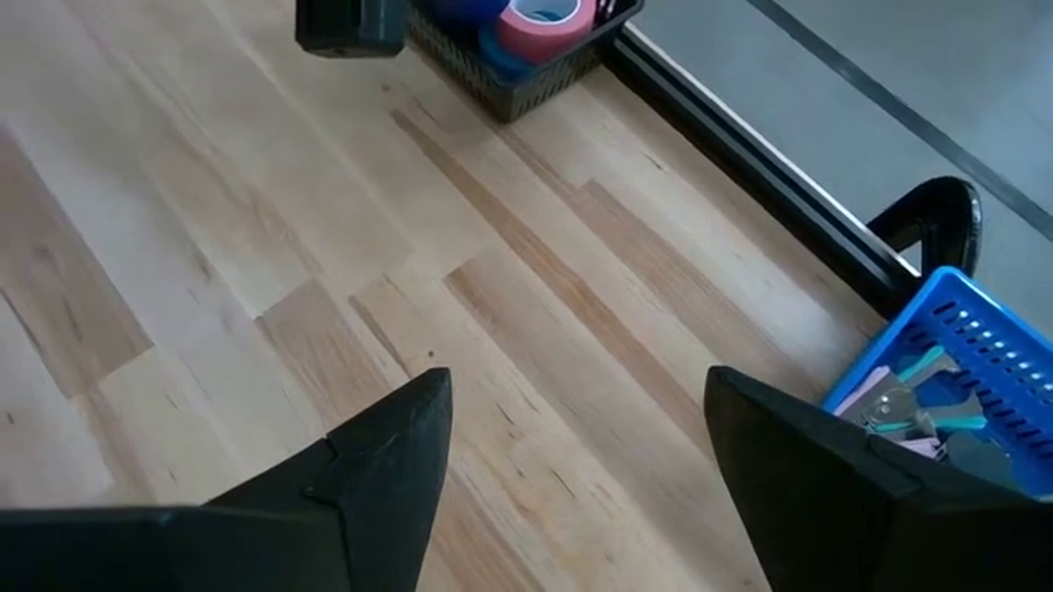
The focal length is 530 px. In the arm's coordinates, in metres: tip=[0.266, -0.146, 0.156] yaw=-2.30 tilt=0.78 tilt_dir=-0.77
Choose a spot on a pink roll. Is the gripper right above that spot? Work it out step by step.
Pink roll: at (543, 25)
Where the gripper would land: (544, 473)
Offset right in the image ≈ -0.001 m
Offset up in the image ≈ 0.240 m
Image right, in the arm's axes = (cos(yaw), sin(yaw)) = (cos(-2.30), sin(-2.30)) = (-0.666, -0.746)
Image up, in the arm's axes = (-sin(yaw), cos(yaw)) = (0.746, -0.666)
Move = offset right * image right + offset up * image up = -0.001 * (-0.666, -0.746) + 0.240 * (0.746, -0.666) = (0.180, -0.159) m
Target = tip + move = (0.266, -0.146) + (0.180, -0.159) = (0.446, -0.305) m
Distance to move = sqrt(0.180^2 + (-0.159)^2) = 0.240 m
Lined up (within 0.02 m)? 0.240 >= 0.02, so no
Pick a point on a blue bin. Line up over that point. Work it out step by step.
Blue bin: at (951, 318)
Where the gripper would land: (544, 473)
Offset right in the image ≈ 0.209 m
Offset up in the image ≈ 0.073 m
Image right, in the arm's axes = (cos(yaw), sin(yaw)) = (cos(-2.30), sin(-2.30)) = (-0.666, -0.746)
Image up, in the arm's axes = (-sin(yaw), cos(yaw)) = (0.746, -0.666)
Move = offset right * image right + offset up * image up = 0.209 * (-0.666, -0.746) + 0.073 * (0.746, -0.666) = (-0.085, -0.205) m
Target = tip + move = (0.266, -0.146) + (-0.085, -0.205) = (0.181, -0.351) m
Distance to move = sqrt((-0.085)^2 + (-0.205)^2) = 0.222 m
Lined up before moving (within 0.02 m)? 0.222 >= 0.02, so no
